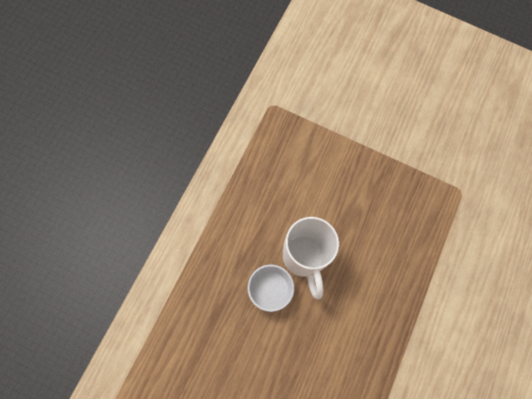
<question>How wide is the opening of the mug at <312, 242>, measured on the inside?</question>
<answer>0.072 m.</answer>
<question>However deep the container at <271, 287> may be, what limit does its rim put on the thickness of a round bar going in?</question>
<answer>0.066 m.</answer>
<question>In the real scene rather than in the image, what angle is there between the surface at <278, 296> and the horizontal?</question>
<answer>0°.</answer>
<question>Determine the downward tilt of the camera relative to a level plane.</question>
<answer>72°.</answer>
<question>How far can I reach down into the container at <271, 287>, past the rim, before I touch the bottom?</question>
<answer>0.031 m.</answer>
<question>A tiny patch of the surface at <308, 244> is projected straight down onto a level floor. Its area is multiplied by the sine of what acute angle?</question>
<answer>89°.</answer>
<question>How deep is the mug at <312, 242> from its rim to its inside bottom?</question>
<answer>0.097 m.</answer>
